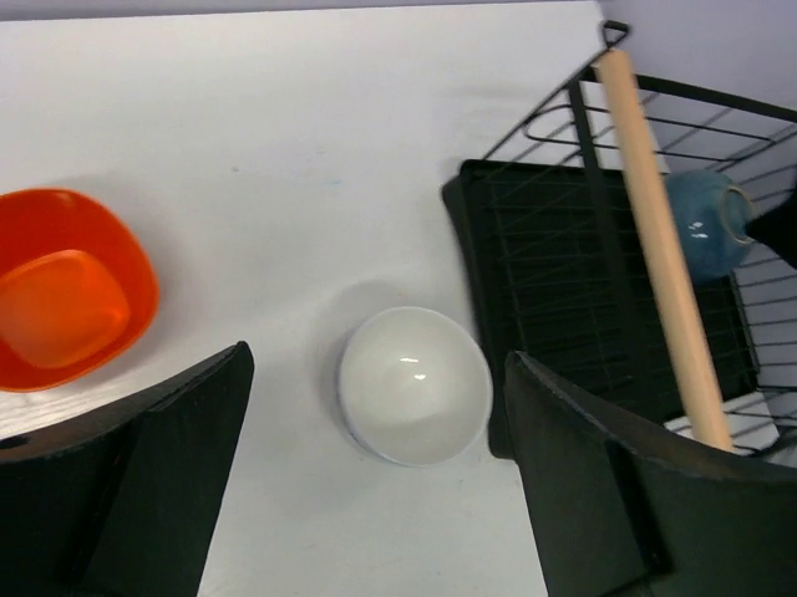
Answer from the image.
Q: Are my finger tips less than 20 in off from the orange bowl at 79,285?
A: Yes.
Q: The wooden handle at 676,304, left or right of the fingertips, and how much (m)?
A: Right 0.166 m.
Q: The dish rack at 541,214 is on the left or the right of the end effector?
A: Right.
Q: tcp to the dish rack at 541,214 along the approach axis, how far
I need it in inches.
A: 12.9 in.
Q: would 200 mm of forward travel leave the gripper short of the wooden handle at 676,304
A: No.
